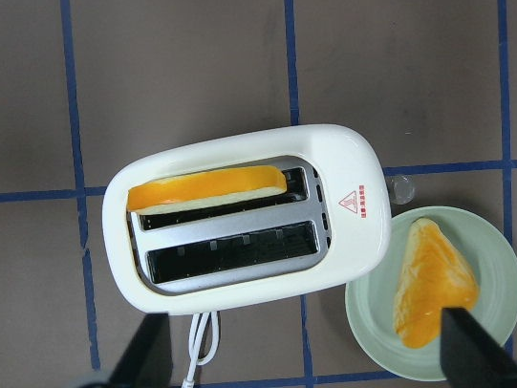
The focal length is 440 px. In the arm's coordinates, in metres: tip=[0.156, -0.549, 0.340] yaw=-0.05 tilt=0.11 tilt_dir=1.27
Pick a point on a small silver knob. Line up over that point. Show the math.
Small silver knob: pixel (401, 185)
Going straight down, the gripper lands at: (279, 230)
Error right in the picture ≈ 0.101 m
Error up in the picture ≈ 0.032 m
Picture right, in the arm's axes = (cos(yaw), sin(yaw)) = (cos(-0.05), sin(-0.05)) = (0.999, -0.050)
Picture up, in the arm's axes = (-sin(yaw), cos(yaw)) = (0.050, 0.999)
Move = error right × picture right + error up × picture up = 0.101 × (0.999, -0.050) + 0.032 × (0.050, 0.999) = (0.102, 0.027) m
New position = tip + move = (0.156, -0.549) + (0.102, 0.027) = (0.258, -0.522) m
Length of the move = √(0.102² + 0.027²) = 0.106 m
Lined up before the move (within 0.02 m)? 0.106 ≥ 0.02, so no
